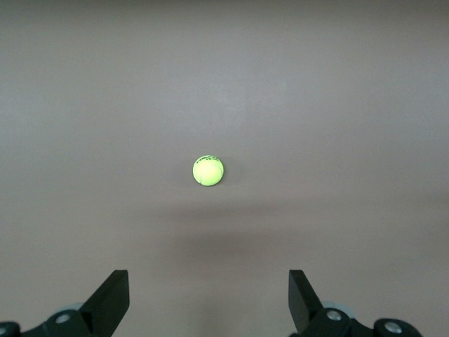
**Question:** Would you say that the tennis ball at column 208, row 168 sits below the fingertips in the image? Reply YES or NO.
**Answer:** NO

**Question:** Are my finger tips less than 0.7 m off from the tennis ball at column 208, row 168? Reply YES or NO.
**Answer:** YES

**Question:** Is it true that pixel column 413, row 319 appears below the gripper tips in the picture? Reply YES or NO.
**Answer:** YES

